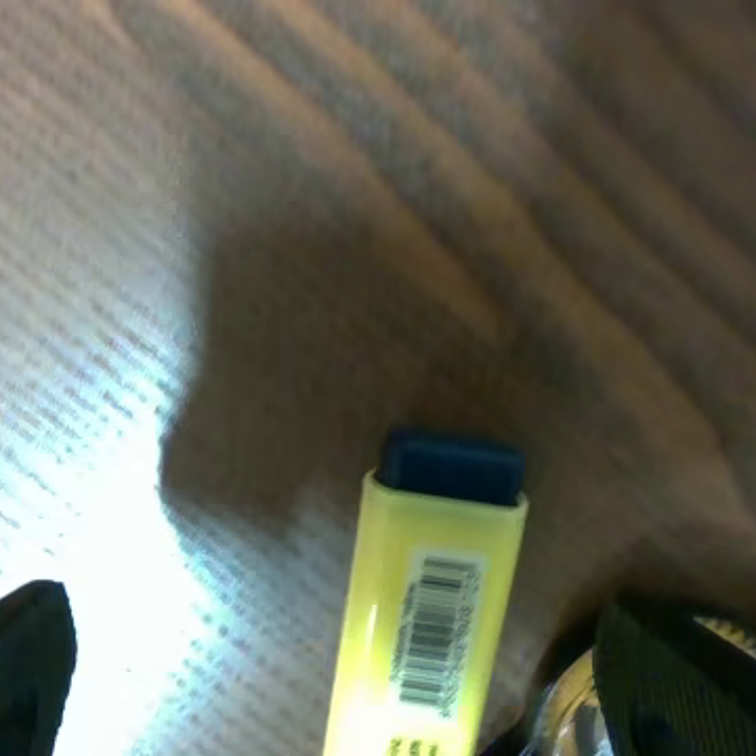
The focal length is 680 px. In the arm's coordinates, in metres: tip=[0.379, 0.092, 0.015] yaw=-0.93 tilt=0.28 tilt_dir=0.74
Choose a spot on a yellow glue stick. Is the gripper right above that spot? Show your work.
Yellow glue stick: pixel (439, 618)
Spot straight below the gripper: (326, 543)
Offset right in the picture ~ 0.017 m
Offset up in the picture ~ -0.005 m
Picture right, in the arm's axes = (cos(yaw), sin(yaw)) = (cos(-0.93), sin(-0.93)) = (0.598, -0.802)
Picture up, in the arm's axes = (-sin(yaw), cos(yaw)) = (0.802, 0.598)
Move = offset right * picture right + offset up * picture up = 0.017 * (0.598, -0.802) + (-0.005) * (0.802, 0.598) = (0.006, -0.017) m
New position = tip + move = (0.379, 0.092) + (0.006, -0.017) = (0.385, 0.075) m
Length of the move = sqrt(0.006**2 + (-0.017)**2) = 0.018 m
Lined up (within 0.02 m)? 0.018 < 0.02, so yes
